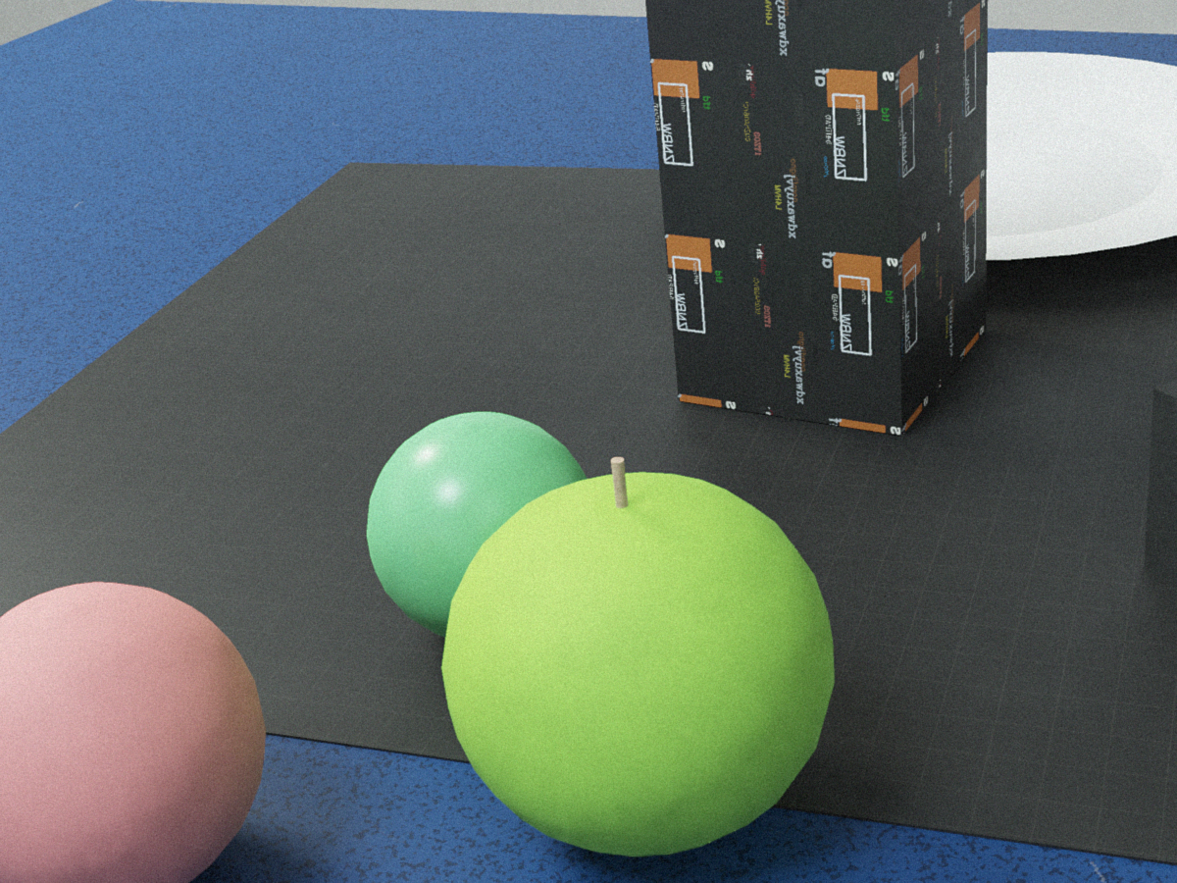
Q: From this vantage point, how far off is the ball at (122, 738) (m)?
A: about 0.339 m
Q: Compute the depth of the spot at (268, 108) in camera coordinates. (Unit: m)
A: about 0.887 m
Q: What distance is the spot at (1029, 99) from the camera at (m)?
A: about 0.757 m
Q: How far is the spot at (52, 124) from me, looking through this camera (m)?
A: about 0.900 m
